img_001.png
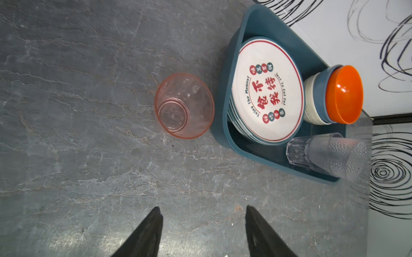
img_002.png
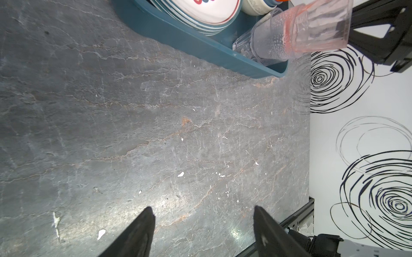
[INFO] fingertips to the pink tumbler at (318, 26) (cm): 27.4
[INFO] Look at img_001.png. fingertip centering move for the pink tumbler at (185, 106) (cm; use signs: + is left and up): 3.0, 1.1
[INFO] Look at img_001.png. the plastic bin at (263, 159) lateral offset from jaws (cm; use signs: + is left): -9.3
